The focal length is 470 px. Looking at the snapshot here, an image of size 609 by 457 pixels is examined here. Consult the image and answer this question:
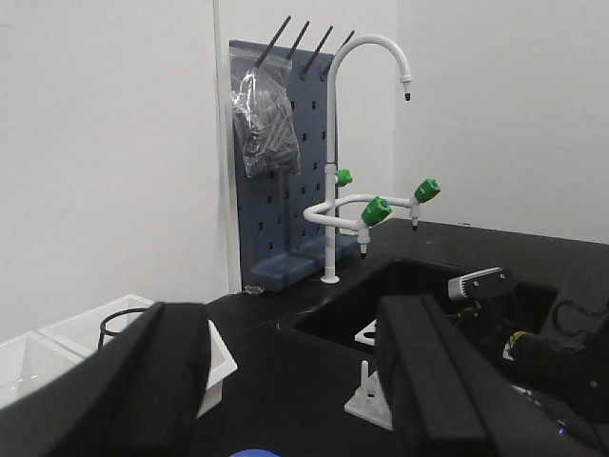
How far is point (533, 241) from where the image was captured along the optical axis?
4.744 ft

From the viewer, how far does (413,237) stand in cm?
148.8

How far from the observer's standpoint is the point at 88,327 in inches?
27.87

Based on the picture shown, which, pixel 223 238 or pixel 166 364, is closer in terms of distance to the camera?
pixel 166 364

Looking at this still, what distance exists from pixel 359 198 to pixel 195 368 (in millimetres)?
1057

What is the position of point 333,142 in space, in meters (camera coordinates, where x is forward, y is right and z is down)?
(1.047, 0.086, -0.156)

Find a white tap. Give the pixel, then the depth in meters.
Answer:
(333,171), 1.060 meters

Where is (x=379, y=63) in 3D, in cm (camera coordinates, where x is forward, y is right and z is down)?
(155.4, 27.7, -49.2)

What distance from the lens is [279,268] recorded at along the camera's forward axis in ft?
3.527

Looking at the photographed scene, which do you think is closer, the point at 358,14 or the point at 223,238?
the point at 223,238

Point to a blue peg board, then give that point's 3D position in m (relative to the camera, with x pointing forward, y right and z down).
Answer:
(306,131), at (1.194, 0.030, -0.205)

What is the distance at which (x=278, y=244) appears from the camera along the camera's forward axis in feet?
3.771

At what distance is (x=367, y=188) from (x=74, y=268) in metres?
1.039

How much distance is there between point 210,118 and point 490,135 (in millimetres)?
975

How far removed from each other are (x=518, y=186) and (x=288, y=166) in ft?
2.780

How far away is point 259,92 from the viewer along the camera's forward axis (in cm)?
100.0

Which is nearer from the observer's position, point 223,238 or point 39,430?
point 39,430

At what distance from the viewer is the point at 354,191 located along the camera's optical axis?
152.0 cm

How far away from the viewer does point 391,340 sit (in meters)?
0.105
